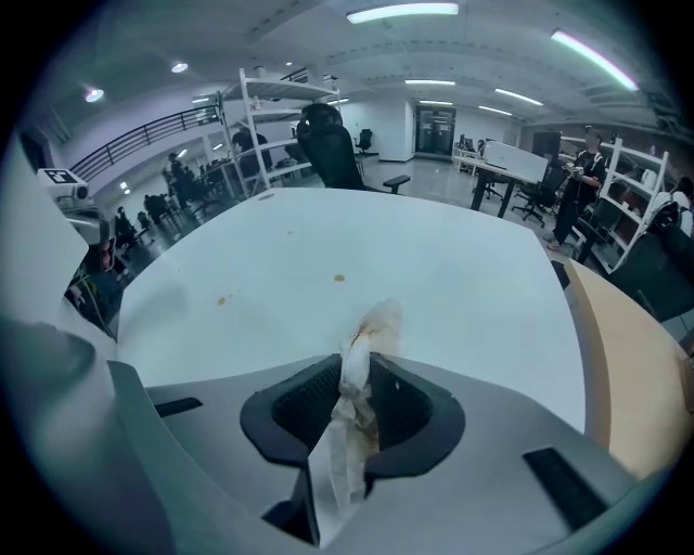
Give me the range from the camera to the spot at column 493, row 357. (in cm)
It's roughly 10.0 centimeters from the lens.
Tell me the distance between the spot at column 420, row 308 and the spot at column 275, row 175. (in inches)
Somewhere around 97.1 inches.
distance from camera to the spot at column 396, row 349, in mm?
The spot at column 396, row 349 sits about 114 millimeters away.
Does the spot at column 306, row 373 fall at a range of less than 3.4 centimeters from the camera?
No
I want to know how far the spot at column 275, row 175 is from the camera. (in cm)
186.2 centimeters or so.
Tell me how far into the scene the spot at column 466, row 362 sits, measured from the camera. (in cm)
Looks like 10.2 centimeters.
